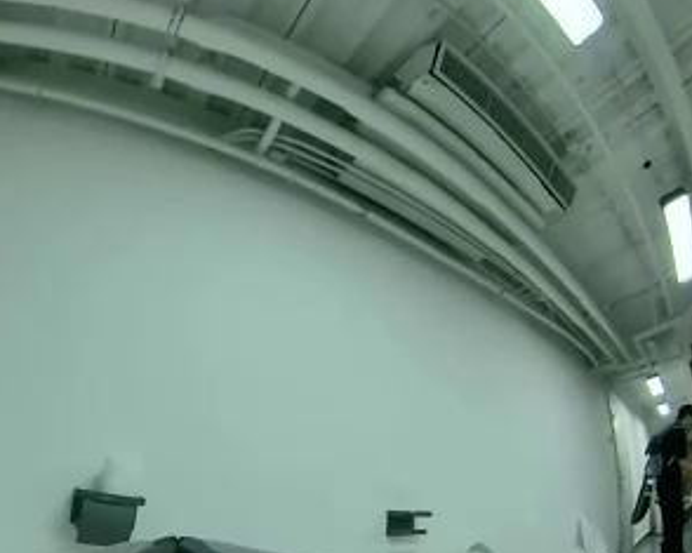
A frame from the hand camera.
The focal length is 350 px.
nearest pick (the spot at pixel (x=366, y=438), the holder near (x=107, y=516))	The holder near (x=107, y=516)
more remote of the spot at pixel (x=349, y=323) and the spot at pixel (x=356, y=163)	The spot at pixel (x=356, y=163)
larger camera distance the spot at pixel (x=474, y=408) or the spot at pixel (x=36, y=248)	The spot at pixel (x=474, y=408)
